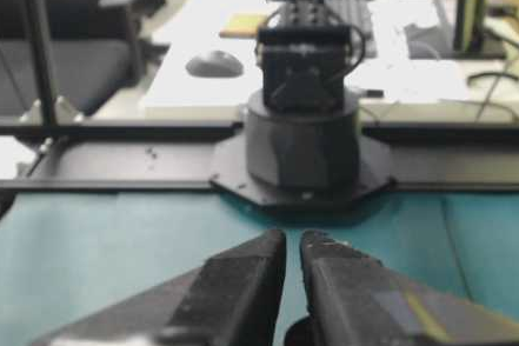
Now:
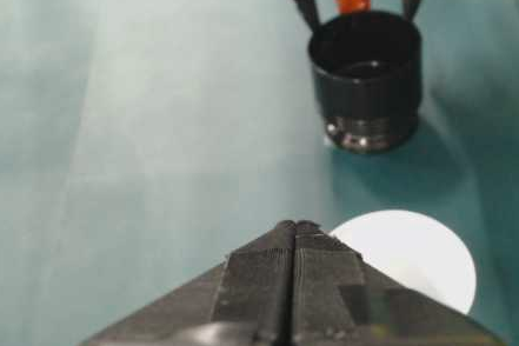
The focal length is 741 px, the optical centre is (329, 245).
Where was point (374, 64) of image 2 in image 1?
out of view
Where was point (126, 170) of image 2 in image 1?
out of view
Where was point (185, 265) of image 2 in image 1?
out of view
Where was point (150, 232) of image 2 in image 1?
out of view
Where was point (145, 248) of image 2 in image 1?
out of view
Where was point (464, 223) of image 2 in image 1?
out of view
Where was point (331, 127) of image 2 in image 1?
out of view
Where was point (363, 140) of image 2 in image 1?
out of view
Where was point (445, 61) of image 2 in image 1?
out of view
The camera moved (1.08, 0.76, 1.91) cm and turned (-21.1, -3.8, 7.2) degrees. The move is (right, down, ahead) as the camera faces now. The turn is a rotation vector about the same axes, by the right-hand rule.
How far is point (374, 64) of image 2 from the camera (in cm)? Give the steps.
Same point in image 1: out of view, so can't triangulate
Estimated depth ≈ 49.9 cm
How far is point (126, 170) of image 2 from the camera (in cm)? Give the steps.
Same point in image 1: out of view, so can't triangulate
Estimated depth ≈ 50.2 cm
